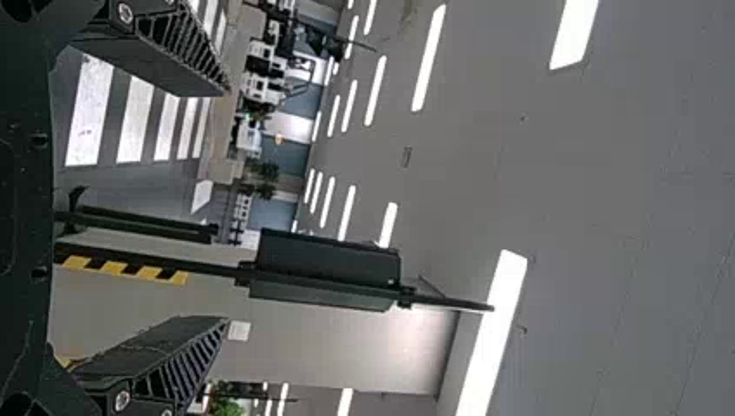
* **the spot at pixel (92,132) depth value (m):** 2.303
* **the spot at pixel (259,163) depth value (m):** 10.520
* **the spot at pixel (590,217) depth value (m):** 1.830
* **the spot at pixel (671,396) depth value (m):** 1.349
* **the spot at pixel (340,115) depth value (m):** 8.705
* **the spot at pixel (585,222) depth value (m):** 1.853
